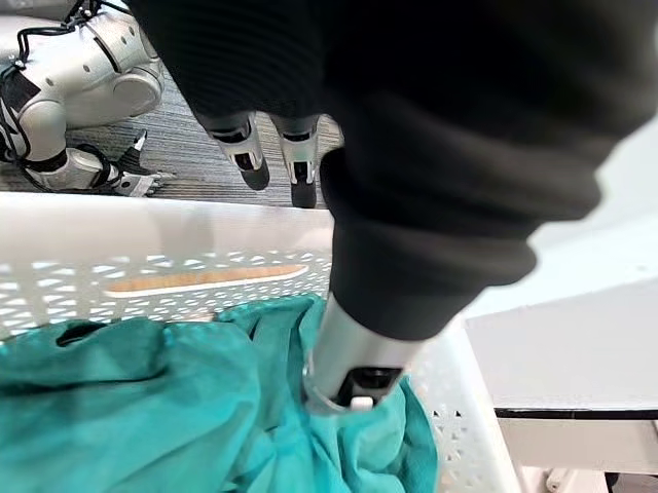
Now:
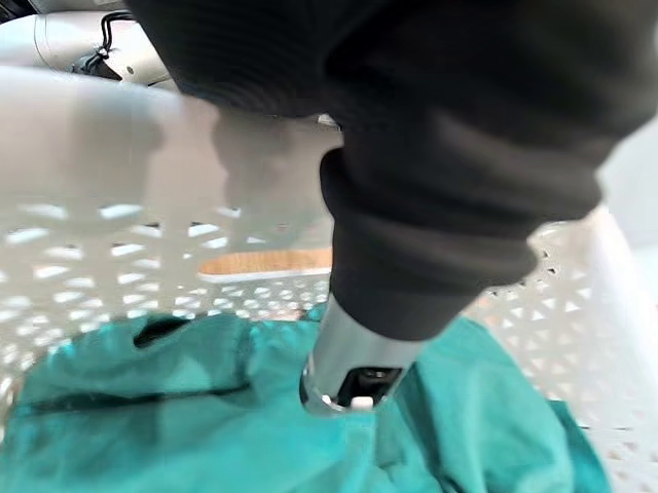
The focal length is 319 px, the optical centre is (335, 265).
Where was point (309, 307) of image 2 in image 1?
[220, 310]
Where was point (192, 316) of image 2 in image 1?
[108, 321]
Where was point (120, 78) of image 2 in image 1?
[39, 90]
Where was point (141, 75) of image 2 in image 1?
[60, 90]
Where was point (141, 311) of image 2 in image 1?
[62, 319]
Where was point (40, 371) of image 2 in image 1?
out of view
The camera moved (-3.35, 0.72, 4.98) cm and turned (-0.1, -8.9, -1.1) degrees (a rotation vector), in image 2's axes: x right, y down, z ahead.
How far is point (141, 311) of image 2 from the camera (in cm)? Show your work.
Same point in image 1: (62, 319)
Lens distortion: small
With the camera's turn undone = (62, 319) rotated by (0.1, 8.9, 1.1) degrees = (138, 308)
Disparity in x = 138 - 141 = -3 px, too small to triangulate
Depth by eye ≈ 14.5 cm
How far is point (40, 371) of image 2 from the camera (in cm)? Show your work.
Same point in image 1: out of view, so can't triangulate
Depth by eye ≈ 13.9 cm
